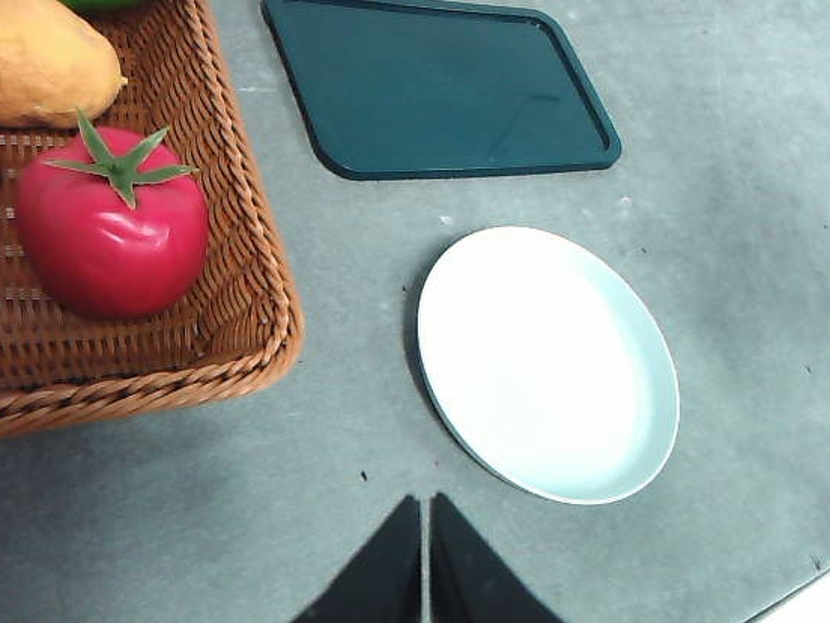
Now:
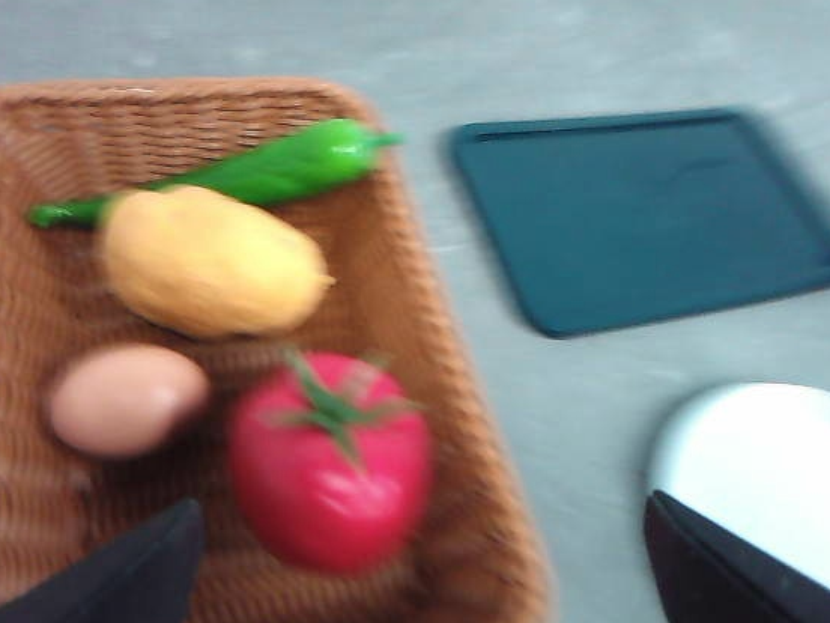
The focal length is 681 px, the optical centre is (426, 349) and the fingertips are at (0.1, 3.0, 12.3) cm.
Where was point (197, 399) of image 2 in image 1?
out of view
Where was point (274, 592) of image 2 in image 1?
[59, 338]
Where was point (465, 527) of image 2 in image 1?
[236, 291]
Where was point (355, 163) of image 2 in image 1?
out of view
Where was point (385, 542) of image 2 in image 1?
[161, 282]
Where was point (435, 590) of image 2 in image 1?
[209, 349]
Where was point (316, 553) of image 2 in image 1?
[97, 281]
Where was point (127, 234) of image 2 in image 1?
out of view
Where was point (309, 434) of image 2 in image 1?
[91, 181]
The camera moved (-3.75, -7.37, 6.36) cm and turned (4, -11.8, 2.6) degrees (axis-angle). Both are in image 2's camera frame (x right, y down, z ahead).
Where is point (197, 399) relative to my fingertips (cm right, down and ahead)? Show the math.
Same point in image 1: out of view, so can't triangulate
Depth ≈ 28.5 cm
Right of the camera = (x − centre x) × depth / focal length = (197 − 426) × 28.5 / 681 = -9.6 cm
Down from the camera = (y − centre y) × depth / focal length = (399 − 349) × 28.5 / 681 = 2.1 cm
From the fingertips = (right, down, depth) − fingertips = (-9.6, 2.1, 28.5) − (0.1, 3.0, 12.3) = (-9.7, -0.9, 16.2) cm
Would the fingertips close on that exact spot? no
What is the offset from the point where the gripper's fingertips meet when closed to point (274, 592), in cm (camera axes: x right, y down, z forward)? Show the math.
Same point in image 1: (59, 338)
Lens distortion: small
Without the rotation = (59, 338) rotated by (-4, 11.8, -2.6) degrees = (224, 397)
Parallax in y = 397 − 592 = -195 px
Pixels from centre = 397 − 349 = 48 px
Depth = (focal length × move down − pixels from centre × move ahead) / parallax = (681 × (-7.37) − 48 × 6.36) / (-195) = (-5018.97 − 305.28) / (-195) = -5324.25 / (-195) = 27.3 cm
Right of the camera = (x − centre x) × depth / focal length = (274 − 426) × 27.3 / 681 = -6.1 cm
Down from the camera = (y − centre y) × depth / focal length = (592 − 349) × 27.3 / 681 = 9.7 cm
From the fingertips = (right, down, depth) − fingertips = (-6.1, 9.7, 27.3) − (0.1, 3.0, 12.3) = (-6.2, 6.7, 15.0) cm
Would the fingertips close on that exact spot? no
